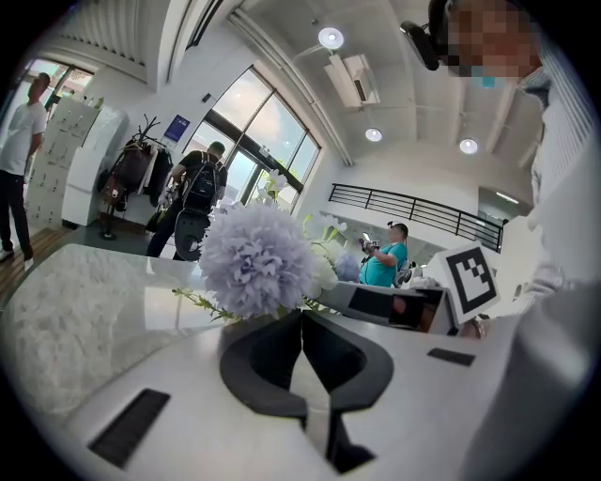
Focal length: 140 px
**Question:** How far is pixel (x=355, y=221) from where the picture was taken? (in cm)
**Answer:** 499.0 cm

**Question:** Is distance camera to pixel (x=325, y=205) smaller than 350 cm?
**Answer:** no

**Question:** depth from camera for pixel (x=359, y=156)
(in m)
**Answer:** 5.336 m

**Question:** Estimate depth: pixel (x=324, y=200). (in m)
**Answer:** 5.613 m

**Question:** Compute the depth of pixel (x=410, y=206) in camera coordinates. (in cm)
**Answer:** 392.8 cm

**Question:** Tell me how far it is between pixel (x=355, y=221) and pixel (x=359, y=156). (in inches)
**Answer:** 117.0 in

